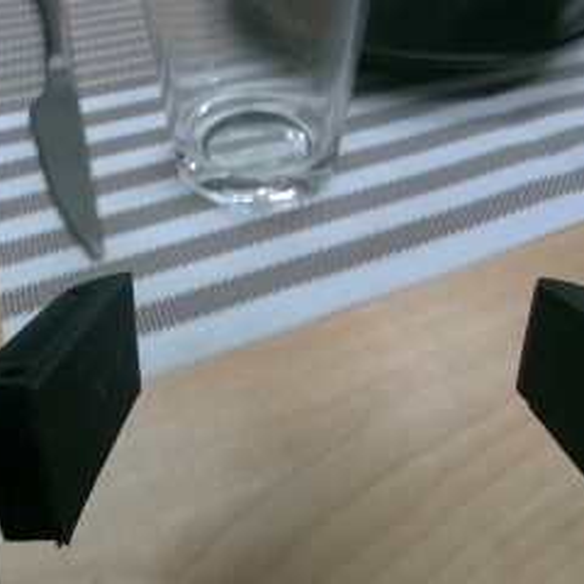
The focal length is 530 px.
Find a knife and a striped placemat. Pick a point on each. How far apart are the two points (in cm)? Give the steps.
Knife: at (57, 127), depth: about 22.0 cm
Striped placemat: at (492, 156), depth: about 22.3 cm
Gap in the image plane: about 18.3 cm
Depth gap = 22.3 - 22.0 = 0.3 cm
Total distance = sqrt(gap in the image plane^2 + depth gap^2) = sqrt(18.3^2 + 0.3^2) = 18.3 cm
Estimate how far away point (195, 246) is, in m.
0.19
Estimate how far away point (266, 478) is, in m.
0.14
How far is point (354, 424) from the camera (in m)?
0.15
